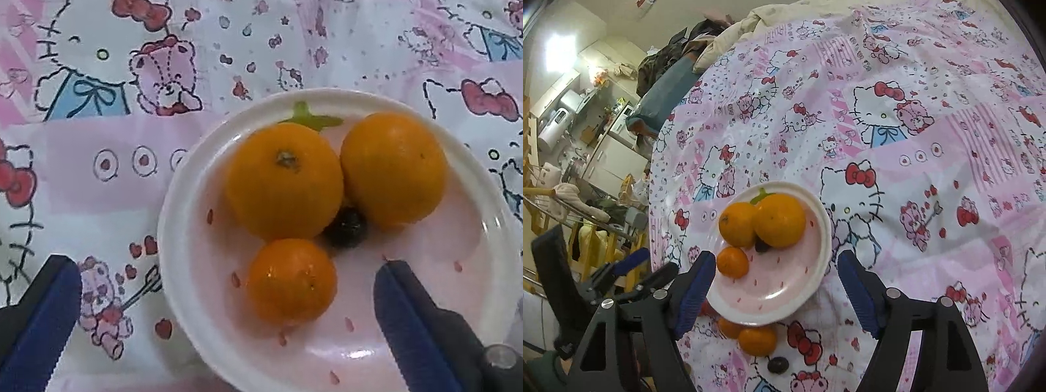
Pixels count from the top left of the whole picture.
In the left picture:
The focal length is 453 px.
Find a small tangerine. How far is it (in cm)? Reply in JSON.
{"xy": [292, 281], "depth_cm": 19.5}
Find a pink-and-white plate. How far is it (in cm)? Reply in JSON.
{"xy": [503, 262], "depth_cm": 21.2}
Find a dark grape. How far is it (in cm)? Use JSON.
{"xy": [346, 227], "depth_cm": 23.3}
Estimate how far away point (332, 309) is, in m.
0.222
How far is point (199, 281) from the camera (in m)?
0.215
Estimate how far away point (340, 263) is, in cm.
23.8
